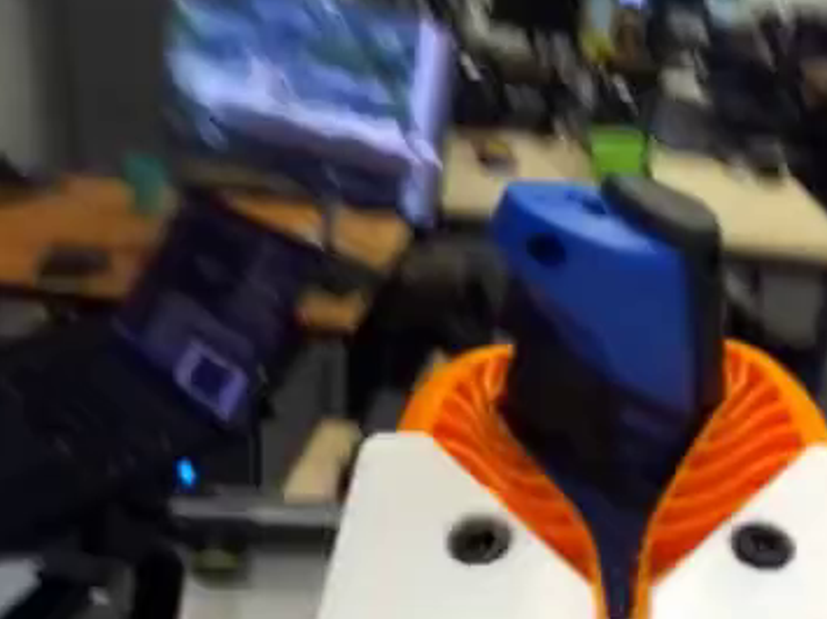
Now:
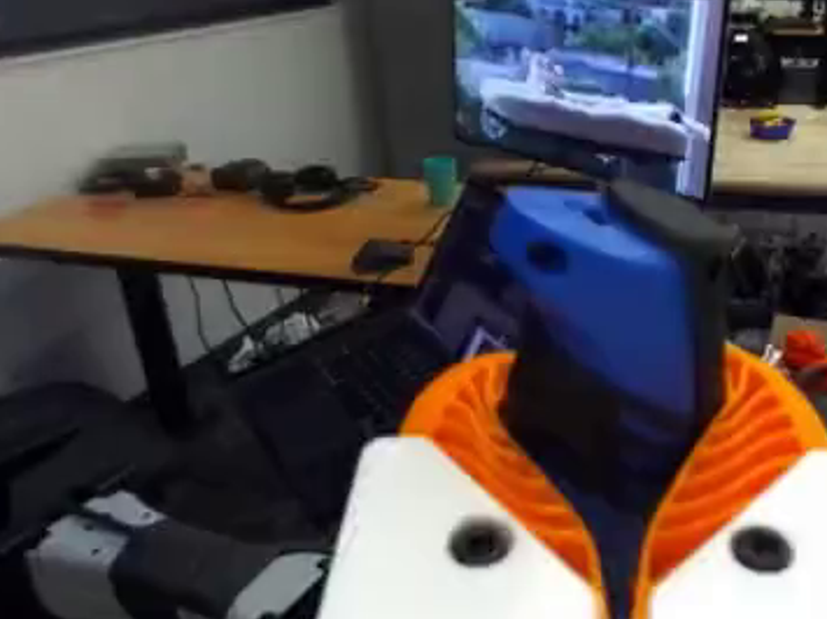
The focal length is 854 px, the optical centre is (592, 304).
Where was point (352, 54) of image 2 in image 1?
[35, 32]
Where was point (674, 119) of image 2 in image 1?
[405, 142]
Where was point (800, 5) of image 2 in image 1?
[526, 41]
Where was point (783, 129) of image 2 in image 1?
[508, 158]
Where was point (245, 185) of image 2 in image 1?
out of view
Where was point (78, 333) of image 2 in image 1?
out of view
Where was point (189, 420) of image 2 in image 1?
out of view
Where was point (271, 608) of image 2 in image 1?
out of view
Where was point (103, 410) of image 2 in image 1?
out of view
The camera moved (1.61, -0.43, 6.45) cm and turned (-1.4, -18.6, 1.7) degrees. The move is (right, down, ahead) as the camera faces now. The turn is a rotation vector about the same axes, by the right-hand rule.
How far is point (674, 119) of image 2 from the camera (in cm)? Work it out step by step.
Same point in image 1: (405, 142)
Lens distortion: small
Without the rotation = (405, 142) rotated by (1.4, 18.6, -1.7) degrees = (680, 125)
Disparity in x = 680 − 674 = 6 px, too small to triangulate
Depth by eye ≈ 150.0 cm
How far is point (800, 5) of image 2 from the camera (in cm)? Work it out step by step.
Same point in image 1: (526, 41)
Lens distortion: small
Without the rotation = (526, 41) rotated by (1.4, 18.6, -1.7) degrees = (800, 8)
Disparity in y = 8 − 5 = 3 px, too small to triangulate
Depth by eye ≈ 499.9 cm
